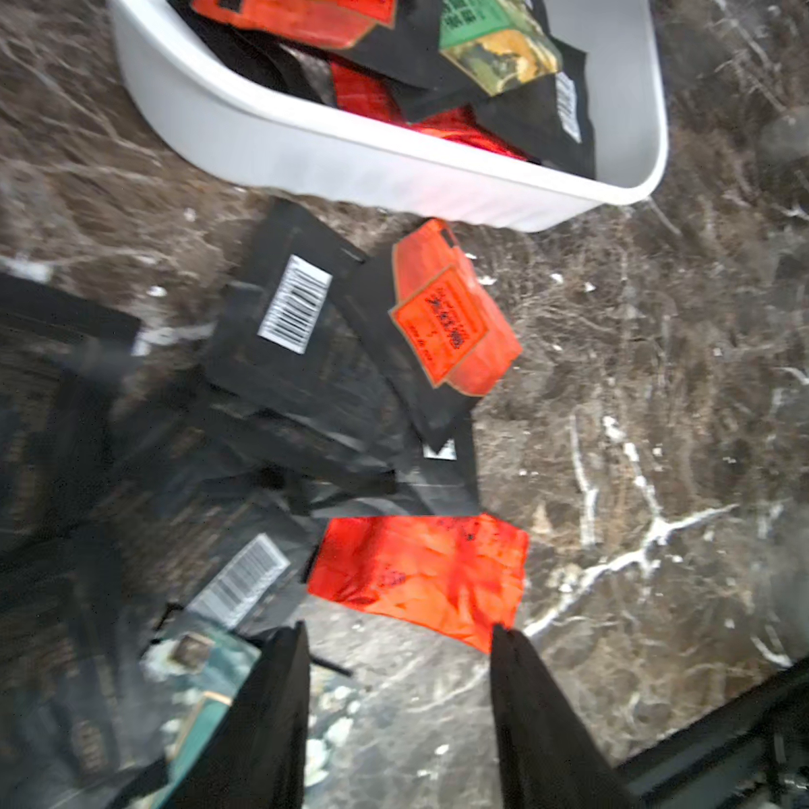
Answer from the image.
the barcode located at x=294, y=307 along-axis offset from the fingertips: 10.2 centimeters
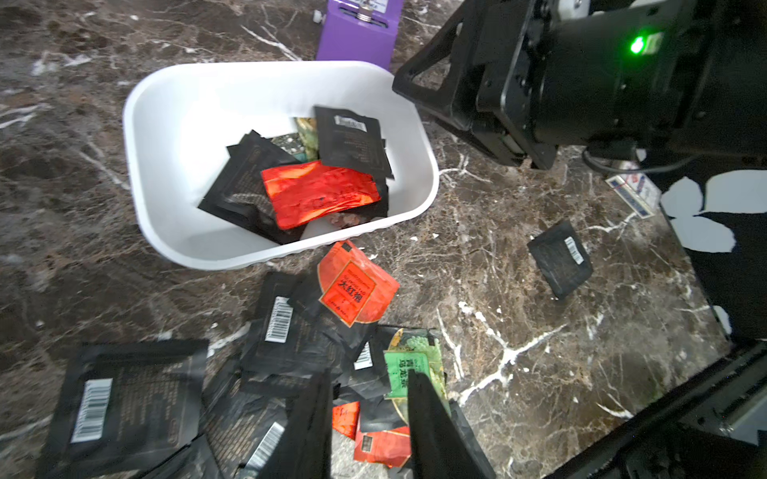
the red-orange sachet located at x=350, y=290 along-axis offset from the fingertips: 14.7 centimeters
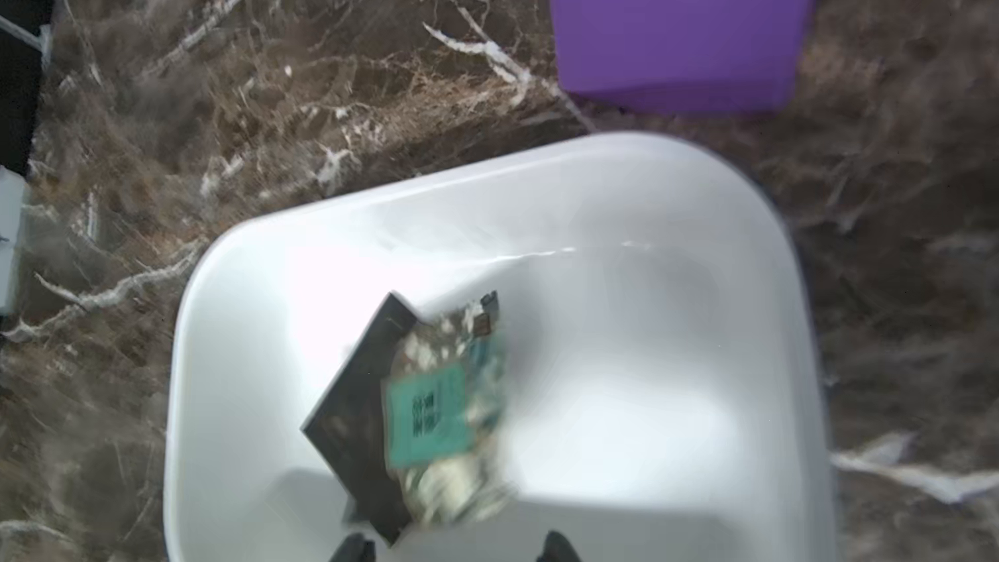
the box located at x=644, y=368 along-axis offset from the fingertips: 8.5 centimeters
